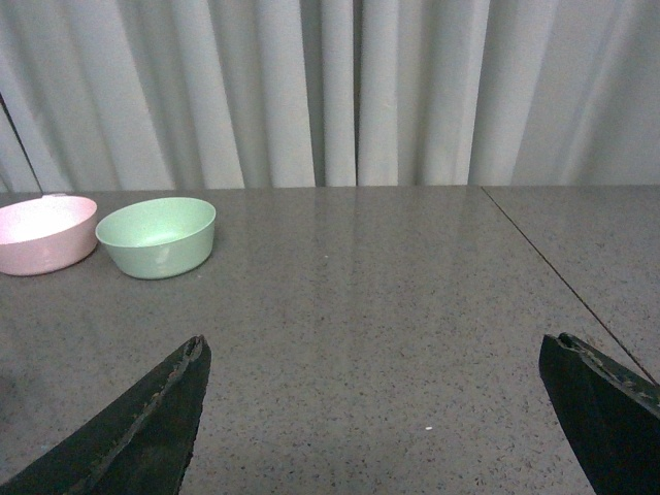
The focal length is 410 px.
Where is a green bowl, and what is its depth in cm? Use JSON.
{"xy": [172, 229], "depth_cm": 48.1}
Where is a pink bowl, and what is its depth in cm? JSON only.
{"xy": [35, 252], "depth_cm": 39.3}
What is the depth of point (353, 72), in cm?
56.4
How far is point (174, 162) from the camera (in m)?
0.641
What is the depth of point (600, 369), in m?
0.080
